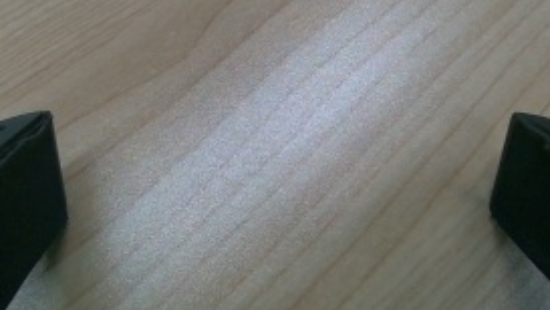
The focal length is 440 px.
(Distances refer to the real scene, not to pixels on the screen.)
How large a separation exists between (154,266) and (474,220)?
7.0 centimetres

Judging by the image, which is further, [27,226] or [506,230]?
[506,230]

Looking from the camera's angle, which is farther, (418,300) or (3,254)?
(418,300)

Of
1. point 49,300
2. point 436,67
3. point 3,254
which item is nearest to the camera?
point 3,254

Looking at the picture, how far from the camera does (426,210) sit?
3.89 inches

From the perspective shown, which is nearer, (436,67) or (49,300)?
(49,300)

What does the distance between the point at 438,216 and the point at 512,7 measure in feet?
0.212

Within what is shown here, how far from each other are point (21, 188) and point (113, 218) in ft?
0.086

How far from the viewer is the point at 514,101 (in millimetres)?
110

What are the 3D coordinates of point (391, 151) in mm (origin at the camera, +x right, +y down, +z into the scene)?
(27, -1, 103)

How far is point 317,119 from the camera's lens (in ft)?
0.344

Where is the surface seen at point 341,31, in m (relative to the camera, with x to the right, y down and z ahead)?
(0.017, -0.032, 0.114)

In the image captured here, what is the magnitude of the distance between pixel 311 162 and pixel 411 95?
3.1 cm

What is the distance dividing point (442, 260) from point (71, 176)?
0.272ft

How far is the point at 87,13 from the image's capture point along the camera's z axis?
0.366ft

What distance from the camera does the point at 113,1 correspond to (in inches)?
4.45

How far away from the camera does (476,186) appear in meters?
0.101

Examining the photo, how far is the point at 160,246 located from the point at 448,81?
7.9 cm

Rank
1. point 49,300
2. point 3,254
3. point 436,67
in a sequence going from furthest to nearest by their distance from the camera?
point 436,67
point 49,300
point 3,254

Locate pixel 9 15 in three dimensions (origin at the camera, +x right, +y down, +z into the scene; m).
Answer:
(-0.070, -0.037, 0.110)

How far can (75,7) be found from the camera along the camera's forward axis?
0.112m

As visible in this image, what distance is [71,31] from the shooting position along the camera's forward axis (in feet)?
0.358

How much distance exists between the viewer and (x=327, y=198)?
98 millimetres
